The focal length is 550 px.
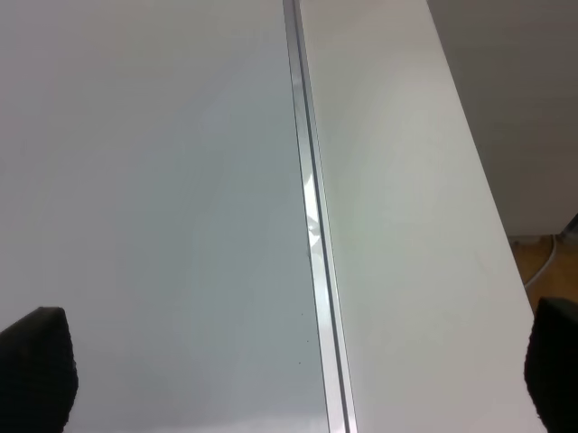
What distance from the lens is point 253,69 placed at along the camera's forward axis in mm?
546

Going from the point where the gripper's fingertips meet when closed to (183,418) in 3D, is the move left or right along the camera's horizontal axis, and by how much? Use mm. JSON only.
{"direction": "left", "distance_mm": 67}

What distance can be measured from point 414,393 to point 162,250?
0.663 ft

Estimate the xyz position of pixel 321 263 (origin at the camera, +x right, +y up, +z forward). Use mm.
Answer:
(23, -35, 413)

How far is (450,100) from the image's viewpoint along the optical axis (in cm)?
55.0

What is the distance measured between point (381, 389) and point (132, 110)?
1.044 feet

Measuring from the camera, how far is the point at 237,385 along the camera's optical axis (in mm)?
349

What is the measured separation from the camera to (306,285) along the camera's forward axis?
15.75 inches

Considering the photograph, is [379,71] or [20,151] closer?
[20,151]

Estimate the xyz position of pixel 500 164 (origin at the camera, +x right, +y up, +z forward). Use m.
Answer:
(0.439, 0.110, 1.161)

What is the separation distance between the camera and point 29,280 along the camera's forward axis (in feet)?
1.243

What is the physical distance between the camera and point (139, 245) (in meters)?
0.406

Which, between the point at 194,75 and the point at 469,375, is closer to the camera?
the point at 469,375

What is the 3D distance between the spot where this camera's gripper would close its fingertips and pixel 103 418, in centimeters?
25.3

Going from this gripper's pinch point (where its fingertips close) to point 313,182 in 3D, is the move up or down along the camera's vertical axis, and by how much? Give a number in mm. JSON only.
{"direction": "up", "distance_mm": 59}

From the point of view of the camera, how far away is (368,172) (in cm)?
47.6

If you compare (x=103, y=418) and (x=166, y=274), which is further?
(x=166, y=274)

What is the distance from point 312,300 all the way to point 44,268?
7.39 inches

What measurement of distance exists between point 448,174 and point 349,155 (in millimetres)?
88

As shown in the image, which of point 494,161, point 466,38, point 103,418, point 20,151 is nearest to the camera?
point 103,418

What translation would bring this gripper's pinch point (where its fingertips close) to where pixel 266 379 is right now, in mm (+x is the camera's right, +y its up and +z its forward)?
(-18, -74, 233)

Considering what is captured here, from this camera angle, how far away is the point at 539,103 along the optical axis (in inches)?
39.89

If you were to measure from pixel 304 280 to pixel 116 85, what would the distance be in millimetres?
264

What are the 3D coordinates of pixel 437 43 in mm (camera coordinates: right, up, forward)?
(161, 191, 610)

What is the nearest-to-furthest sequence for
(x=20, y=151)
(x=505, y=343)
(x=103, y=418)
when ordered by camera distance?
(x=103, y=418) → (x=505, y=343) → (x=20, y=151)

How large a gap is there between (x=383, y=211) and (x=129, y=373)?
0.753 ft

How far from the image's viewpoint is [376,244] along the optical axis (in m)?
0.429
